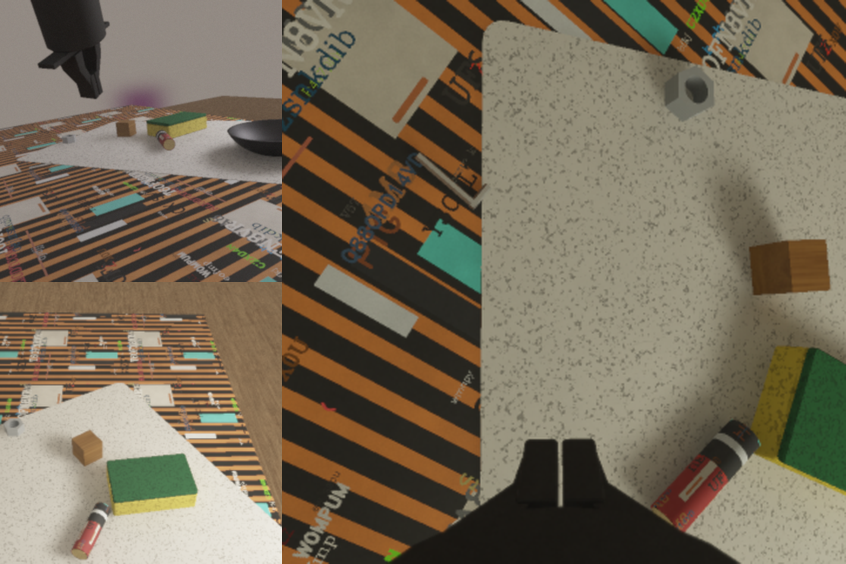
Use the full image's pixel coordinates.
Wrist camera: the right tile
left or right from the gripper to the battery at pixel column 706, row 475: right
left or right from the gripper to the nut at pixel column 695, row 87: right
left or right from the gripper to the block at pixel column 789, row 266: right
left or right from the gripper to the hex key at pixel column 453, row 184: left
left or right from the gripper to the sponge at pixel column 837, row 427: right
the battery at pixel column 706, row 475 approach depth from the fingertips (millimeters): 126
